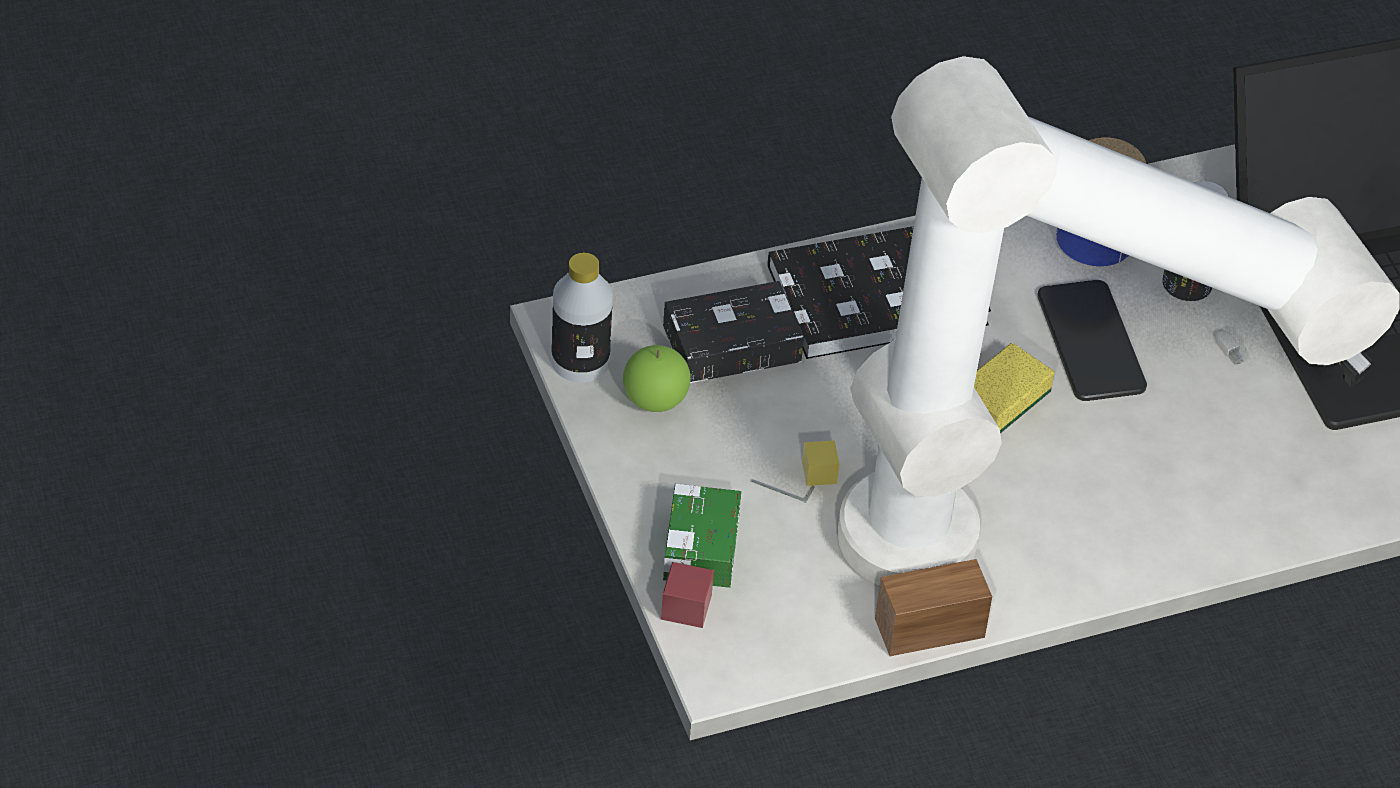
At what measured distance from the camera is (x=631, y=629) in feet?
14.492

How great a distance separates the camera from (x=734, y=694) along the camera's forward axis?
128.98 inches

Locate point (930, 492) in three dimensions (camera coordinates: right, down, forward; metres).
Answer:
(0.218, 0.093, 3.268)

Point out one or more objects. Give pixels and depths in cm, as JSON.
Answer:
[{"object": "box", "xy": [734, 331], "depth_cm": 353.6}, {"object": "sponge", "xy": [1012, 384], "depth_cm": 351.6}]

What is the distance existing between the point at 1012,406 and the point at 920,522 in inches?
8.86

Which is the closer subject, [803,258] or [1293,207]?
[1293,207]

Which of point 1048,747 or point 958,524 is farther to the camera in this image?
point 1048,747

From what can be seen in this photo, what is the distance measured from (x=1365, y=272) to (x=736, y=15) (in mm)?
2212

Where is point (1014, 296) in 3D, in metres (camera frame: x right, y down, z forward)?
(0.331, -0.103, 3.642)

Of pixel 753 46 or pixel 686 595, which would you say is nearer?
pixel 686 595

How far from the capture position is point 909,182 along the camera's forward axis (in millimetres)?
4983

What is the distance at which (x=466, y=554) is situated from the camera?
14.715ft

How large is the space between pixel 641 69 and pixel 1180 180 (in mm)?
2117

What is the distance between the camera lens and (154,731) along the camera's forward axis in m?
4.274

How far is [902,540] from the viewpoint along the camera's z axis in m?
3.352

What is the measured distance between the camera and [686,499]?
338.1 cm

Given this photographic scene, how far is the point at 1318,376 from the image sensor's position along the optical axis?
3571 millimetres

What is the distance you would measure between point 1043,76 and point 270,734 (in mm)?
1623
